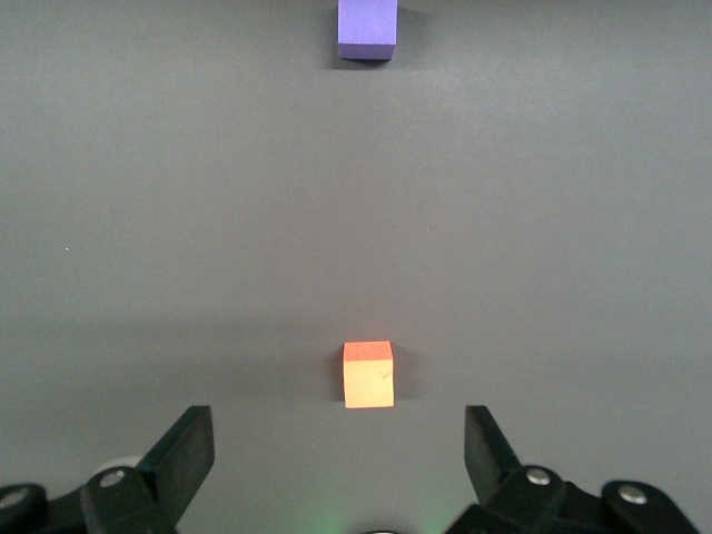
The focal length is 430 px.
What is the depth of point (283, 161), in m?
0.531
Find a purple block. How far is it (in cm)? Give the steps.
Pixel: (367, 29)
Edges: (337, 30), (396, 30)
Apparent size = 396 - 337 = 59 px
Physical size: about 6.2 cm
Depth = focal length * physical size / apparent size = 430 * 6.2 / 59 = 45.2 cm
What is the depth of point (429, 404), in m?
0.599
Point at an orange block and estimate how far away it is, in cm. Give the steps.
Pixel: (369, 375)
Edges: (367, 340), (369, 407)
Apparent size = sqrt((369 - 367)^2 + (407 - 340)^2) = 67 px
Physical size: about 8.5 cm
Depth = focal length * physical size / apparent size = 430 * 8.5 / 67 = 54.6 cm
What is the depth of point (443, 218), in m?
0.547
